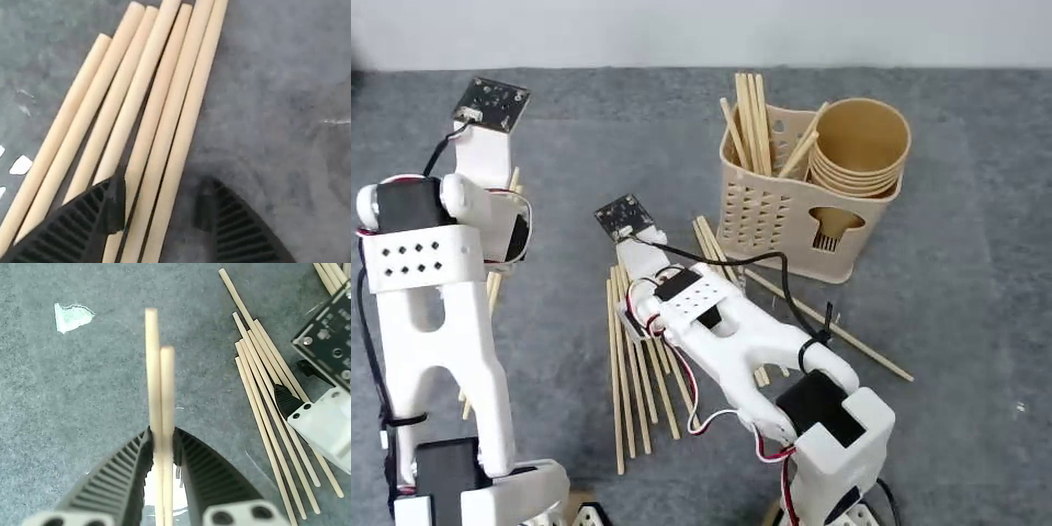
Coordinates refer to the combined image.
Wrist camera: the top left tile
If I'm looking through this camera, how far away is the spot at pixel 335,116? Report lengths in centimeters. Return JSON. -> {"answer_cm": 12.5}
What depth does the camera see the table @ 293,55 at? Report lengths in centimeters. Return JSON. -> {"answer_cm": 12.4}
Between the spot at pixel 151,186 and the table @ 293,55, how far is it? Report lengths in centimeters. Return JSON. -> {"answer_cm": 6.5}
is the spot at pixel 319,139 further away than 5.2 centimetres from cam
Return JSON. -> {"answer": true}
